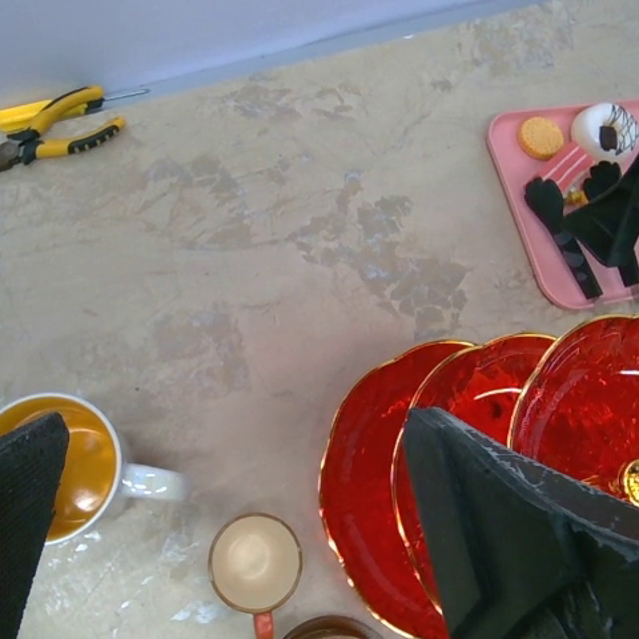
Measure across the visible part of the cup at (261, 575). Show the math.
Real size ≈ 6.3 cm
Opposite edges: (211, 552), (293, 590)
Apparent size = √((293 - 211)² + (590 - 552)²) = 90 px
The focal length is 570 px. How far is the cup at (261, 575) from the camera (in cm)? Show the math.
Distance = focal length × real size / apparent size = 570 × 6.3 / 90 = 39.9 cm
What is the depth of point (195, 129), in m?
0.55
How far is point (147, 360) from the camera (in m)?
0.48
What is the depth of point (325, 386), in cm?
49.1
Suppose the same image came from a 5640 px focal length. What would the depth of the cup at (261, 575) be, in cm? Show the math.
Distance = focal length × real size / apparent size = 5640 × 6.3 / 90 = 394.8 cm
